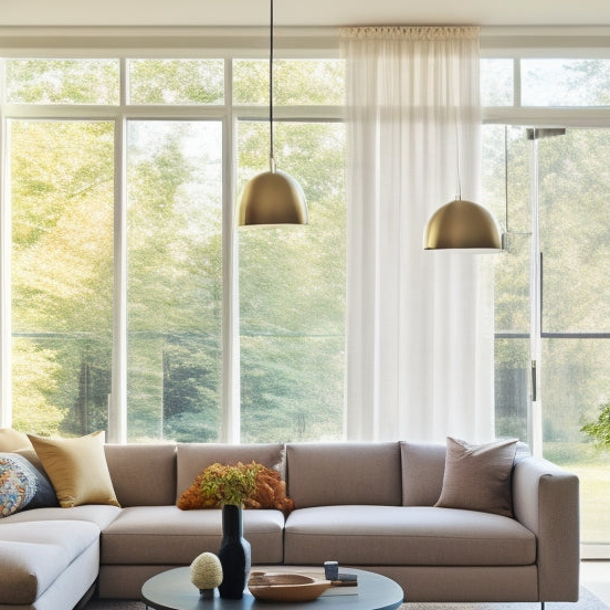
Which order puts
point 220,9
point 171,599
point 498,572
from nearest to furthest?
point 171,599 → point 498,572 → point 220,9

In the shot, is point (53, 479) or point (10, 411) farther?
point (10, 411)

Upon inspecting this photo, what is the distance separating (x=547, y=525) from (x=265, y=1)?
322 cm

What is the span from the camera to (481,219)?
4686mm

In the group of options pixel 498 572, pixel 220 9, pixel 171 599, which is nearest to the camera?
pixel 171 599

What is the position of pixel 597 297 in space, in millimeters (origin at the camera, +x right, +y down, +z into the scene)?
(1828, -43, 6233)

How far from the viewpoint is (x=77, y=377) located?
614 centimetres

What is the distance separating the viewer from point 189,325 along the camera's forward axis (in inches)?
243

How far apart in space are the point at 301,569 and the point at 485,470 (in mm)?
1313

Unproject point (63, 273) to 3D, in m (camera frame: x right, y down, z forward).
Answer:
(-1.52, -0.20, 6.20)

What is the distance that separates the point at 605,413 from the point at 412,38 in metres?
2.51

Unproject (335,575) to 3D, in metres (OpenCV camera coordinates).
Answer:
(0.12, 1.09, 3.93)

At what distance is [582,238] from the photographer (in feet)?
20.5

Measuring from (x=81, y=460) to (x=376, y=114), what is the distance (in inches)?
107

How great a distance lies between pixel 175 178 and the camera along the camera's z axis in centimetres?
624

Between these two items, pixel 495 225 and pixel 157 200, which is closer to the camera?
pixel 495 225

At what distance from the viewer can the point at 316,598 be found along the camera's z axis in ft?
12.2

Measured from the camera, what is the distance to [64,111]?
245 inches

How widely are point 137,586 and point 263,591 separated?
52.0 inches

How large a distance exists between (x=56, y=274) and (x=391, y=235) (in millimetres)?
2103

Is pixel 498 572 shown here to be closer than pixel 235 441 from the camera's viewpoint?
Yes

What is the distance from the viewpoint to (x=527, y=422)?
20.1ft

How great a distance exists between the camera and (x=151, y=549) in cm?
473
